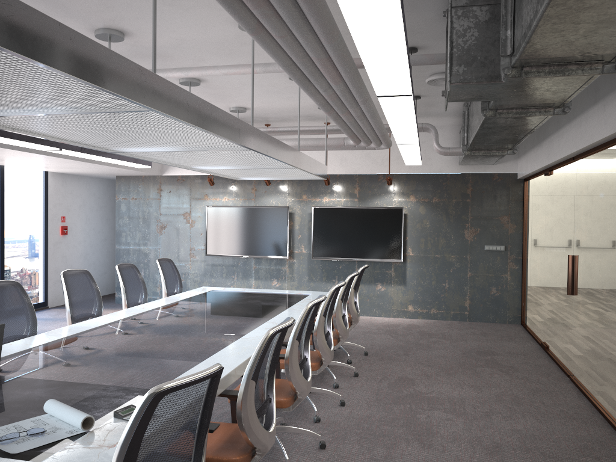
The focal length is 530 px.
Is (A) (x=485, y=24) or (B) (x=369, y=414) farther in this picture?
(B) (x=369, y=414)

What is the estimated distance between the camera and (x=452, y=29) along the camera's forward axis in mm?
3729

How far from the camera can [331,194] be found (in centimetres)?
962

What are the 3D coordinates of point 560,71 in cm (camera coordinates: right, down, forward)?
(154, -97, 324)

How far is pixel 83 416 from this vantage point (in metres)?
2.41

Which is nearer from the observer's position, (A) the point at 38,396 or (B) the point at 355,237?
(A) the point at 38,396

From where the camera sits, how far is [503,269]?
899 cm

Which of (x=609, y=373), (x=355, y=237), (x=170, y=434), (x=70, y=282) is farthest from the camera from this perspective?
(x=355, y=237)

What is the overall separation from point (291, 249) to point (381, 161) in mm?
2282

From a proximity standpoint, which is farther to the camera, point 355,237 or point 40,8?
point 355,237

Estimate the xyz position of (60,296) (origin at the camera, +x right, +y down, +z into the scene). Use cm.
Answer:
(-479, 126, 1032)

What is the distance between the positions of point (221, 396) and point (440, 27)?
3.42 meters

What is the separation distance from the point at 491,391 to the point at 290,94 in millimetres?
4298

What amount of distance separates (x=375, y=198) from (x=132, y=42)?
5.42 m

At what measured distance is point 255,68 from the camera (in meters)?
5.08

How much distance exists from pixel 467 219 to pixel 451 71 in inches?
225

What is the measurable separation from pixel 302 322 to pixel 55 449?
5.89ft

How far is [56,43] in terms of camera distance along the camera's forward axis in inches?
82.3

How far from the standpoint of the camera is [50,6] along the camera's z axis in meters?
4.16

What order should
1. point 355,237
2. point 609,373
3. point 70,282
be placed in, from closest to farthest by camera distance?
point 609,373
point 70,282
point 355,237

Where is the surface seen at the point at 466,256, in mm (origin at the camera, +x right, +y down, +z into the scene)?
(2712, 437, 9127)

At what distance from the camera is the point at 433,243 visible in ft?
30.3

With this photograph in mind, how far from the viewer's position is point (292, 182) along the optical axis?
385 inches
